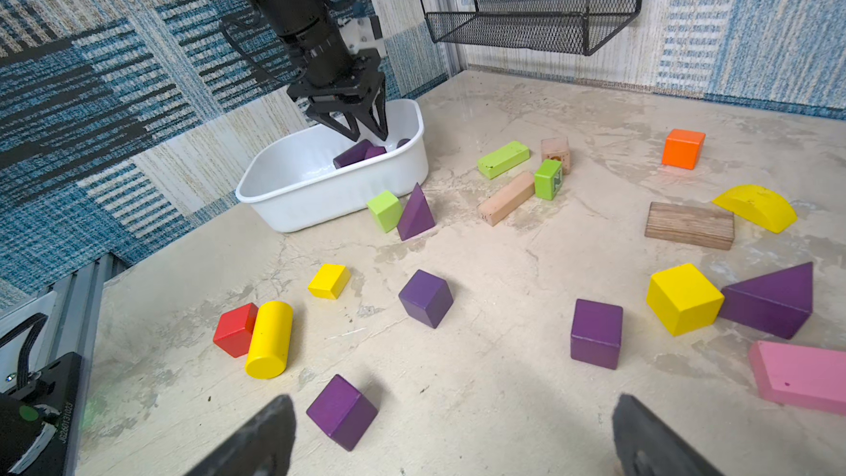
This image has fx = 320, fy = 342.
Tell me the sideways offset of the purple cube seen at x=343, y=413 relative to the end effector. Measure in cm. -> 7.4 left
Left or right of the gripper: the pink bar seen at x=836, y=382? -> right
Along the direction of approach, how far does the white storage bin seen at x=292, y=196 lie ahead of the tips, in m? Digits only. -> 0.294
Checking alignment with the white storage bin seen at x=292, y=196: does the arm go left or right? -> left
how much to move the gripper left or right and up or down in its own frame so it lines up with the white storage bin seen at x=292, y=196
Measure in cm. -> 19.3 left / 4.3 down
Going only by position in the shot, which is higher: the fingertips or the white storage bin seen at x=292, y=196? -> the white storage bin seen at x=292, y=196
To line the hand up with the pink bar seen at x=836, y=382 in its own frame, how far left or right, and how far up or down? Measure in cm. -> 20.5 right / 5.6 down
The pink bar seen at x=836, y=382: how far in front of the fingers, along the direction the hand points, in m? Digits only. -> 0.062
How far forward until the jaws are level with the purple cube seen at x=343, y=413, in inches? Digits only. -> 3.1
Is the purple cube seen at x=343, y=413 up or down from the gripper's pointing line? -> down
